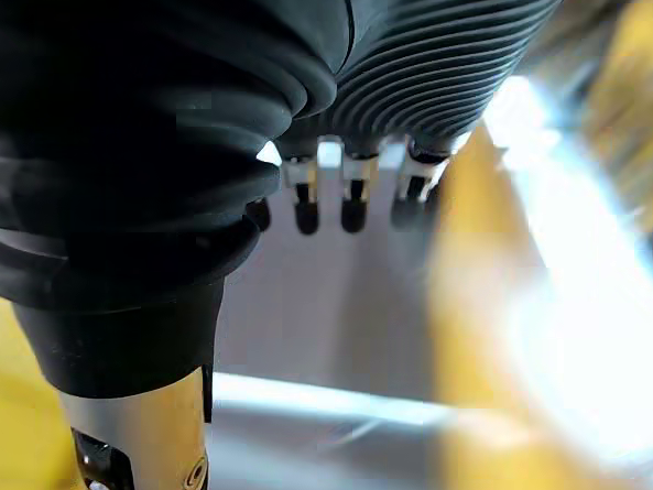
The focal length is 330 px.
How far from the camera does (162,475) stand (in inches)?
2.51

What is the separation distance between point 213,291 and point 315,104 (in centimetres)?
4.2

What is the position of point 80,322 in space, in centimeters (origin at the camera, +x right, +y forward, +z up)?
(-3.8, 4.9, -1.2)

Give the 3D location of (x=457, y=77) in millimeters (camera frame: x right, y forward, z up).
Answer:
(30, 82, 39)

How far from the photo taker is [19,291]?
4.6 cm

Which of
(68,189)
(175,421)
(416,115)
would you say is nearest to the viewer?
(68,189)

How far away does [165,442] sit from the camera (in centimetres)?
6.2

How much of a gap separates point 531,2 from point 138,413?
10.5 centimetres

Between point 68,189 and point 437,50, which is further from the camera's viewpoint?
point 437,50

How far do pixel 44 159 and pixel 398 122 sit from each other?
3.19 inches

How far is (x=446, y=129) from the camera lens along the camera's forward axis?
0.337 ft

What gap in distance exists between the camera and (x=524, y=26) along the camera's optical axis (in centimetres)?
6.9

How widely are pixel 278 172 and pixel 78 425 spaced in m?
0.059

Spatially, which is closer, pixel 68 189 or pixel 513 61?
pixel 68 189

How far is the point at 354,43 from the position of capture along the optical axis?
6.5 centimetres

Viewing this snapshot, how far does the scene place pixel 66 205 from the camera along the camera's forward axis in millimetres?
40

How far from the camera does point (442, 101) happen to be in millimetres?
88

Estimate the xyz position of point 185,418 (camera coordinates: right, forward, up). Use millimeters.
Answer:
(-28, 64, -35)

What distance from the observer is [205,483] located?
0.072m

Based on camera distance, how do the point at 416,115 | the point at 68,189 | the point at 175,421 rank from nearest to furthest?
the point at 68,189 < the point at 175,421 < the point at 416,115
